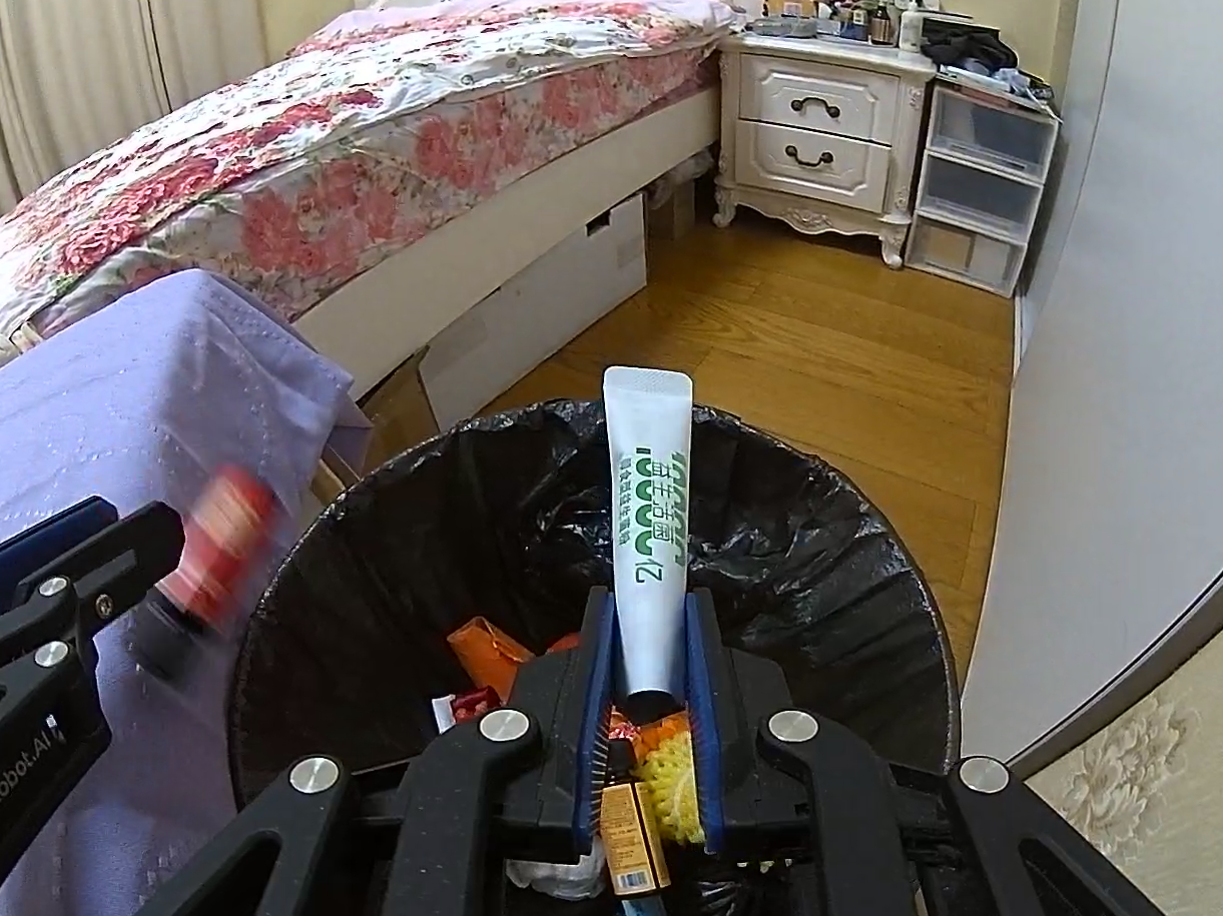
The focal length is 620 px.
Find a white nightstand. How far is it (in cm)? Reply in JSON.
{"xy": [818, 119], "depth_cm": 132.8}
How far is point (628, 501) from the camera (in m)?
0.13
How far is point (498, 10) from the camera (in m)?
1.35
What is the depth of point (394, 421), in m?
0.93
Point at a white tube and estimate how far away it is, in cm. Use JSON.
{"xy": [646, 403], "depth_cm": 15.8}
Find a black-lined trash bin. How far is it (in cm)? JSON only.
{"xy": [490, 521], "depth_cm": 29.3}
